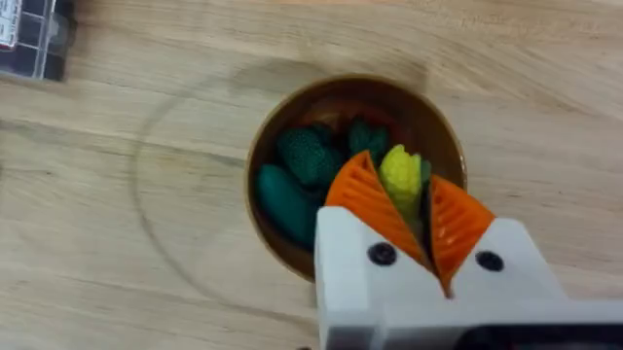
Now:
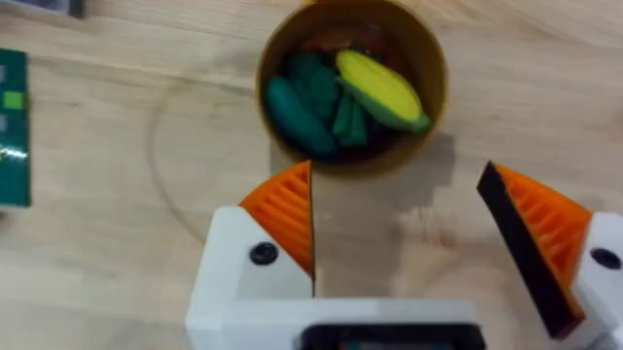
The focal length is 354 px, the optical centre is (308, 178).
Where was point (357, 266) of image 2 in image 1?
out of view
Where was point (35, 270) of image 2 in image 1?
out of view
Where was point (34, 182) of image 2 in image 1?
out of view
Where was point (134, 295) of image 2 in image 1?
out of view
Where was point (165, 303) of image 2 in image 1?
out of view
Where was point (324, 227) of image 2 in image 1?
out of view
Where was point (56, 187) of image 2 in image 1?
out of view
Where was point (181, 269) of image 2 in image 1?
out of view
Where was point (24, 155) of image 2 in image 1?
out of view
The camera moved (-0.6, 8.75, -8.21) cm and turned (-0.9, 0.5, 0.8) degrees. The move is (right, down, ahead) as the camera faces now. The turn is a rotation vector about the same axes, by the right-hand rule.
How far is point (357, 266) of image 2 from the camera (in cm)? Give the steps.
Match in image 1: out of view, so can't triangulate
Depth: about 35.0 cm
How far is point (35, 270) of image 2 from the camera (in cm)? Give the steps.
Match in image 1: out of view, so can't triangulate
Depth: about 35.5 cm
